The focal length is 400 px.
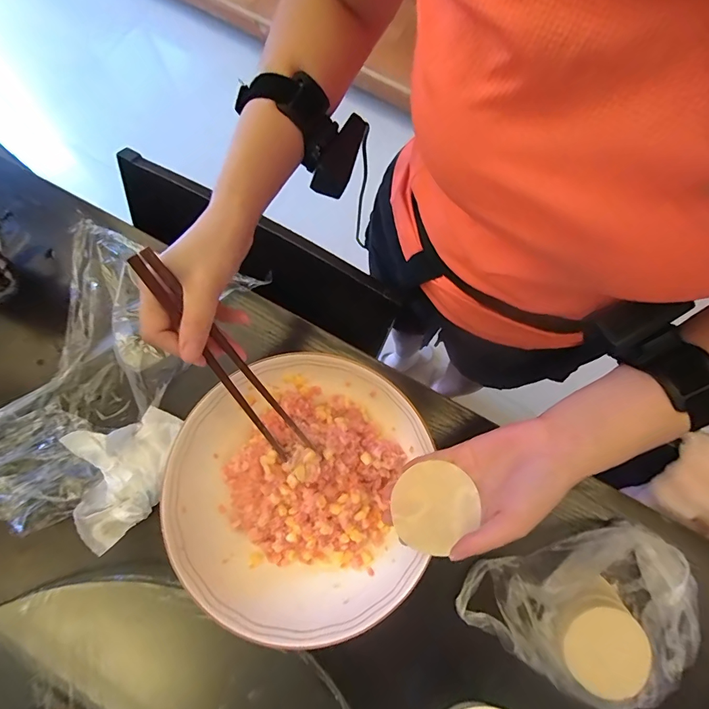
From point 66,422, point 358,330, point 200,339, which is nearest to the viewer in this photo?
point 200,339

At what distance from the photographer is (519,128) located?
0.195 metres

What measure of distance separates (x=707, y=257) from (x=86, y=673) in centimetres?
60.1

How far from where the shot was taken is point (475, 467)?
33.0 cm

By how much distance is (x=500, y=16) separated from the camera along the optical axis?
171 millimetres

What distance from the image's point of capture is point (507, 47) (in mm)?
176

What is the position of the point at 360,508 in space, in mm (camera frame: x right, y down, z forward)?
(6, 157, 409)

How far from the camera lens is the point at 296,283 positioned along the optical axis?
681mm

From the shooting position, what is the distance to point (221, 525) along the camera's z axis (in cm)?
42.3

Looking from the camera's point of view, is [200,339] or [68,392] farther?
[68,392]

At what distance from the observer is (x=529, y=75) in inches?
7.05

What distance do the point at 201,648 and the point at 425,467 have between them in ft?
0.983

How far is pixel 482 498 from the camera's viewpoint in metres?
0.321

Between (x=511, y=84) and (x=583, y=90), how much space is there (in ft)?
0.101

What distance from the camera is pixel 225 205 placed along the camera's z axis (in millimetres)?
288

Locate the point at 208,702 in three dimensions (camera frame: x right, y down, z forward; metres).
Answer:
(-0.141, 0.334, 0.386)

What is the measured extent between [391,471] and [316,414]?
0.098 metres

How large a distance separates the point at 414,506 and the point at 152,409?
0.311 metres

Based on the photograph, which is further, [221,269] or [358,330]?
[358,330]

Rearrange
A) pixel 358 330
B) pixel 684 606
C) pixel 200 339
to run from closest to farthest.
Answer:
pixel 200 339 < pixel 684 606 < pixel 358 330

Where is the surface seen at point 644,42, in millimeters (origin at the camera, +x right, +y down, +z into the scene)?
(113, -121, 156)

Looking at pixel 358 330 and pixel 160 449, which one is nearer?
pixel 160 449

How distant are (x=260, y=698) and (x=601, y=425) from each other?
15.69 inches
